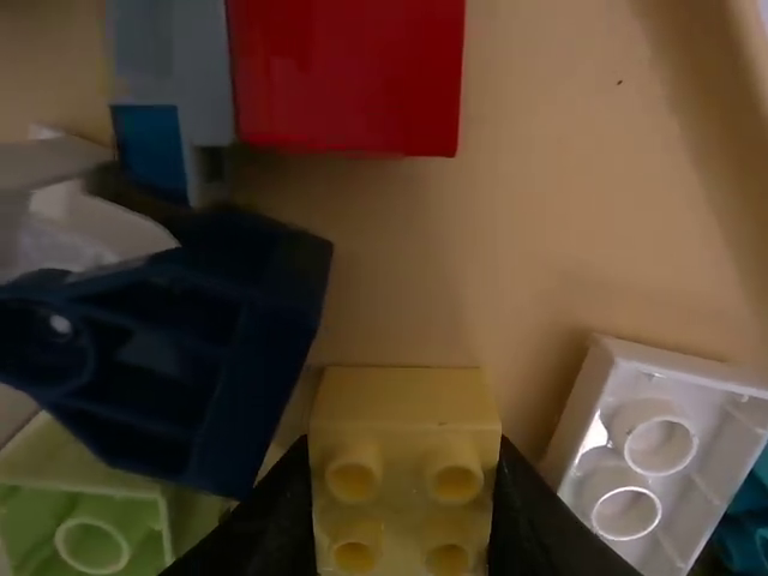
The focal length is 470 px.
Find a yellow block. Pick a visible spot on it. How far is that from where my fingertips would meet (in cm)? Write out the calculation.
Where the fingertips would meet: pixel (396, 462), depth: about 9.5 cm
Yellow block: pixel (407, 402), depth: about 8.2 cm
Forward = object depth - fingertip depth = 8.2 - 9.5 = -1.3 cm
Right of the fingertips: about 0.2 cm
Down from the fingertips: about -1.5 cm
Total distance = sqrt(forward^2 + right^2 + down^2) = sqrt((-1.3)^2 + 0.2^2 + (-1.5)^2) = 2.0 cm
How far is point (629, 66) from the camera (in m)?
0.074
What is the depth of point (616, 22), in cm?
7.2
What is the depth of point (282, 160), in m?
0.081
